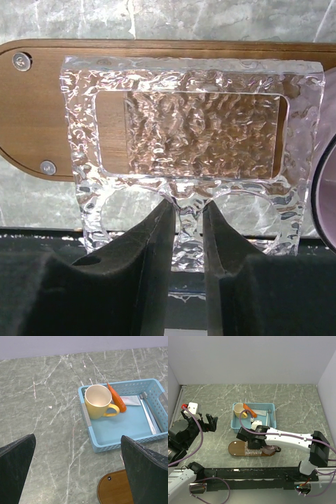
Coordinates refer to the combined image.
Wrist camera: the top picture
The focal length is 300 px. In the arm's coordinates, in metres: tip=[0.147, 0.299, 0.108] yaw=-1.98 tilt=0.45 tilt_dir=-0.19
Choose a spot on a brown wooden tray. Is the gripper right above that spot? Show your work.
Brown wooden tray: pixel (4, 105)
Going straight down, the gripper lands at: (188, 204)
Offset right in the image ~ -0.139 m
Offset up in the image ~ 0.031 m
Image right, in the arm's axes = (cos(yaw), sin(yaw)) = (cos(-1.98), sin(-1.98)) = (-0.398, -0.917)
Image up, in the arm's axes = (-sin(yaw), cos(yaw)) = (0.917, -0.398)
Move = offset right * image right + offset up * image up = -0.139 * (-0.398, -0.917) + 0.031 * (0.917, -0.398) = (0.084, 0.115) m
Goal = tip + move = (0.147, 0.299) + (0.084, 0.115) = (0.231, 0.414) m
Length of the move = sqrt(0.084**2 + 0.115**2) = 0.142 m
Lined up (within 0.02 m)? 0.142 >= 0.02, so no
